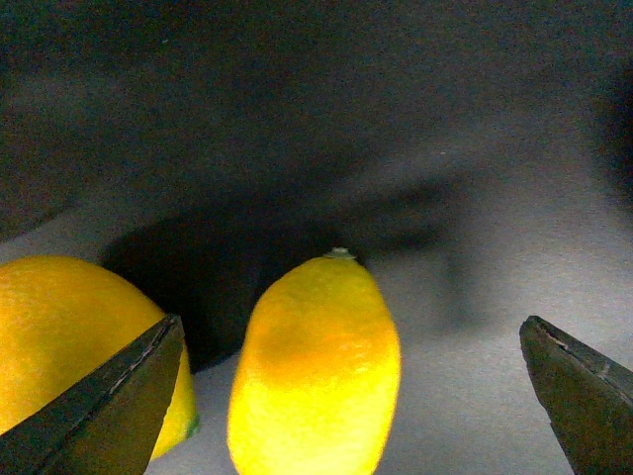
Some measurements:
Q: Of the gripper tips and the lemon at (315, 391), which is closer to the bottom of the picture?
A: The lemon at (315, 391) is closer to the bottom edge than the gripper tips.
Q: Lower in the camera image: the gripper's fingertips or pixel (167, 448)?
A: Pixel (167, 448) is lower in the camera image.
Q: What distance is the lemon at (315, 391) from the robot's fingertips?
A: Looks like 1.9 centimeters.
